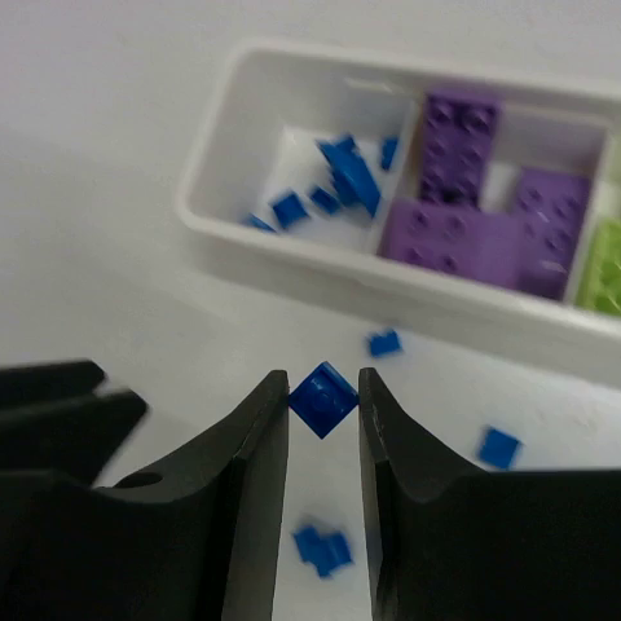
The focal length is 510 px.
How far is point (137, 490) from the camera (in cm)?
6.5
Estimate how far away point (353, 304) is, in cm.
27.0
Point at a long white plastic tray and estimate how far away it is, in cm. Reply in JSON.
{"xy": [283, 96], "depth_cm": 26.8}
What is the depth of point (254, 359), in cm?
27.7
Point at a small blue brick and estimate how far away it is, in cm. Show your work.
Position in the image: (324, 397)
Edges: (303, 419), (343, 379)
Size in pixels = sqrt((343 - 303)**2 + (419 - 379)**2) = 57 px
Real size ~ 1.6 cm
Distance = focal length * real size / size in pixels = 510 * 1.6 / 57 = 14.3 cm
